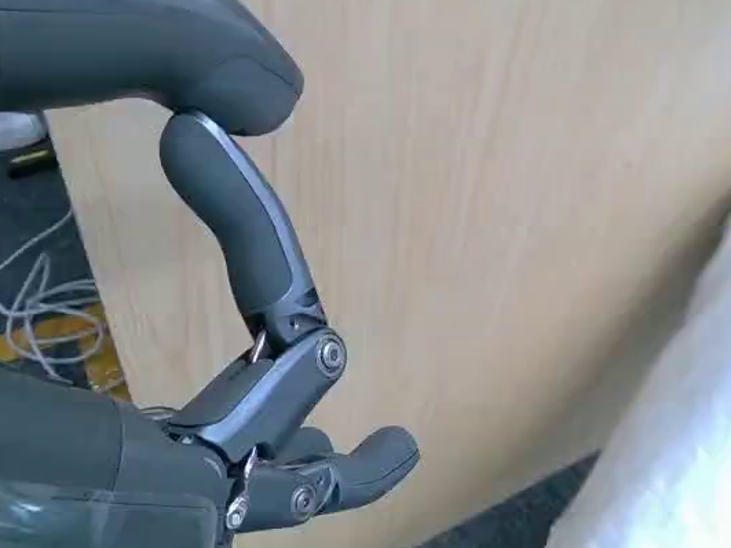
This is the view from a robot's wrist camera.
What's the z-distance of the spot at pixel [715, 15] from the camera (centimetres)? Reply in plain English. 33.5 cm from the camera.
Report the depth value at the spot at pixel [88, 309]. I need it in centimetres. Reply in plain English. Maybe 81.3 cm.
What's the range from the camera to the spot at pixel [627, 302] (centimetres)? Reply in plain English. 50.6 cm.
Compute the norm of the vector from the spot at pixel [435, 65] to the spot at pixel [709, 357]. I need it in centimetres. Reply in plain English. Straight line: 28.6 cm.
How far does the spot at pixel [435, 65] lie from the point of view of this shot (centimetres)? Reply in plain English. I'd say 26.5 cm.
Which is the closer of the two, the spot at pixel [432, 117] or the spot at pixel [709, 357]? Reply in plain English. That would be the spot at pixel [432, 117].
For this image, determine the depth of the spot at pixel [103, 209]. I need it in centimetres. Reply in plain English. About 22.4 cm.
